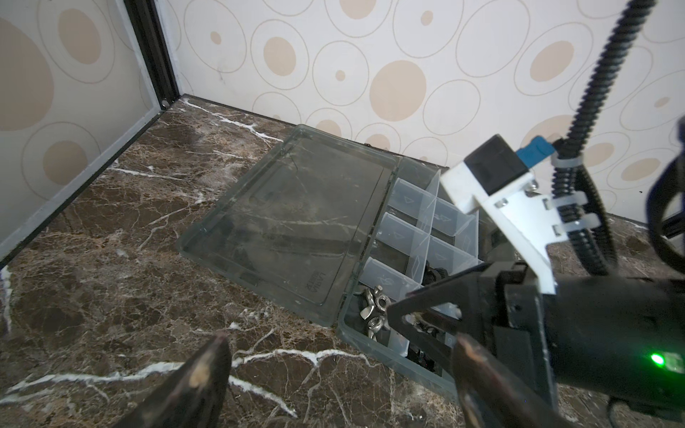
### how far till the fingertips are even with the lid
Give it in millimetres. No need to be exact.
217 millimetres

### teleop check: sideways distance from claw to the lid in millimetres? No need to be exact.
Left 79 millimetres

